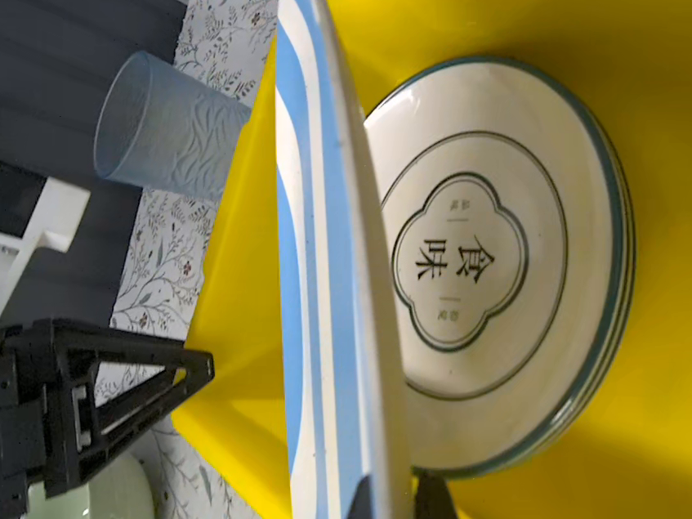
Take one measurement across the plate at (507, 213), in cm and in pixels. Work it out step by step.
Actual size ≈ 17.7 cm
Edge pixels: (484, 57), (536, 450)
Size in the image = sqrt((536 - 484)^2 + (450 - 57)^2) = 396 px
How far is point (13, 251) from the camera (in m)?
0.289
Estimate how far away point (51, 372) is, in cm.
25.9
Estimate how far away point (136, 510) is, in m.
0.442
